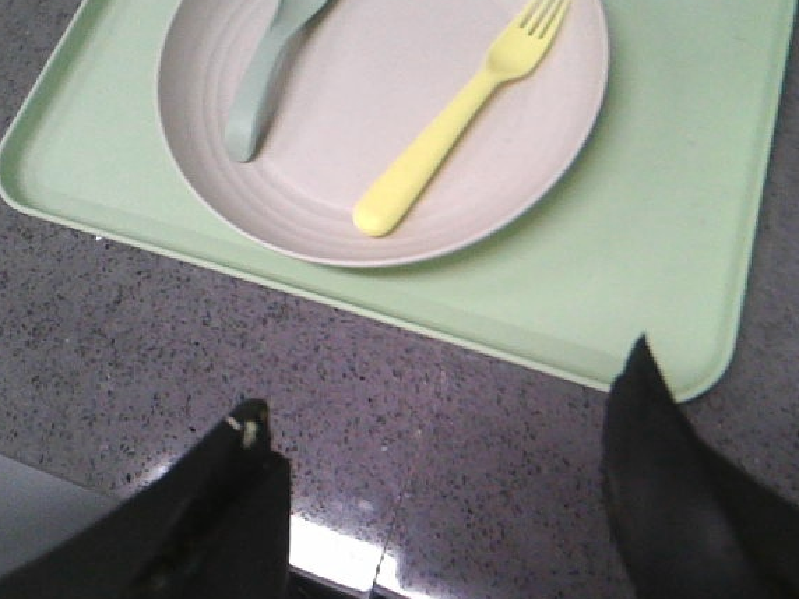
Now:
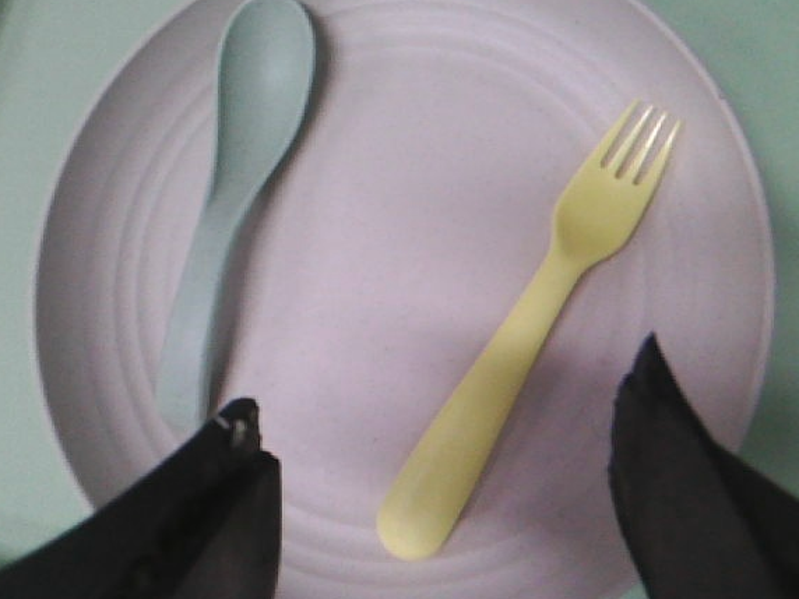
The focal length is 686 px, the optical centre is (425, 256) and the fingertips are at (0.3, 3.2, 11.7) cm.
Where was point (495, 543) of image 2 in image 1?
[424, 233]
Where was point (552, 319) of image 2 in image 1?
[476, 108]
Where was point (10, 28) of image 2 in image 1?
out of view
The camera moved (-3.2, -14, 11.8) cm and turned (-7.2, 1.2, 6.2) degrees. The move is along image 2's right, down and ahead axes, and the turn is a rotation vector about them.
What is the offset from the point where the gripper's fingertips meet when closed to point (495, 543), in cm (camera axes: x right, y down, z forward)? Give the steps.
Same point in image 1: (424, 233)
Lens distortion: small
Without the rotation = (424, 233) rotated by (7.2, -1.2, -6.2) degrees = (402, 147)
Parallax in y = 147 − 543 = -396 px
Pixels from centre = 147 − 256 = -109 px
Depth = (focal length × move down − pixels from centre × move ahead) ÷ parallax = (686 × (-14) − (-109) × 11.8) ÷ (-396) = (-9604 − (-1286.2)) ÷ (-396) = -8317.8 ÷ (-396) = 21.0 cm
Right of the camera = (x − centre x) × depth ÷ focal length = (495 − 425) × 21.0 ÷ 686 = 2.1 cm
Down from the camera = (y − centre y) × depth ÷ focal length = (543 − 256) × 21.0 ÷ 686 = 8.8 cm
From the fingertips = (right, down, depth) − fingertips = (2.1, 8.8, 21.0) − (0.3, 3.2, 11.7) = (1.8, 5.6, 9.3) cm
Between the fingers? no
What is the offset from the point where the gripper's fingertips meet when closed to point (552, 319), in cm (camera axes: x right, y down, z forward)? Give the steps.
Same point in image 1: (476, 108)
Lens distortion: small
Without the rotation = (476, 108) rotated by (7.2, -1.2, -6.2) degrees = (442, 11)
Parallax in y = 11 − 319 = -308 px
Pixels from centre = 11 − 256 = -245 px
Depth = (focal length × move down − pixels from centre × move ahead) ÷ parallax = (686 × (-14) − (-245) × 11.8) ÷ (-308) = (-9604 − (-2891)) ÷ (-308) = -6713 ÷ (-308) = 21.8 cm
Right of the camera = (x − centre x) × depth ÷ focal length = (552 − 425) × 21.8 ÷ 686 = 4.0 cm
Down from the camera = (y − centre y) × depth ÷ focal length = (319 − 256) × 21.8 ÷ 686 = 2.0 cm
From the fingertips = (right, down, depth) − fingertips = (4.0, 2.0, 21.8) − (0.3, 3.2, 11.7) = (3.7, -1.2, 10.1) cm
Between the fingers? no
